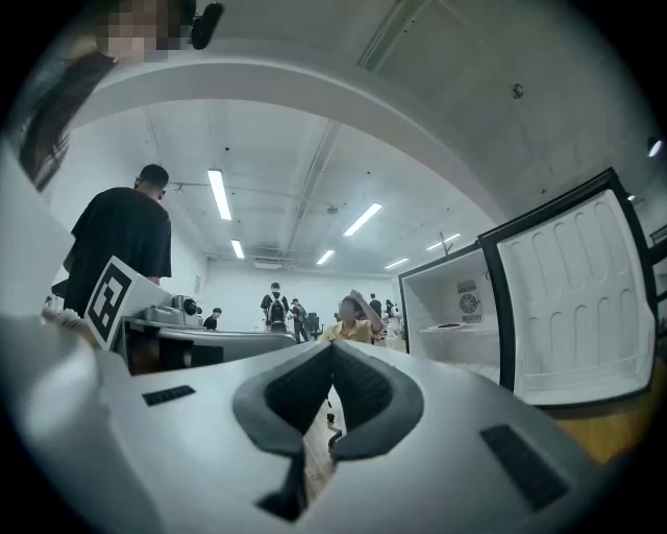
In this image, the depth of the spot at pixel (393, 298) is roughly 544.9 centimetres.
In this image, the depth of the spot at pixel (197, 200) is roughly 257.6 centimetres.
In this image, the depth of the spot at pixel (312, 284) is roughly 519.3 centimetres.
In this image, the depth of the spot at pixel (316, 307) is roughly 492.9 centimetres.
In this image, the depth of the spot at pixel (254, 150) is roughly 196.8 centimetres.
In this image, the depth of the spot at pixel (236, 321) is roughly 420.7 centimetres.
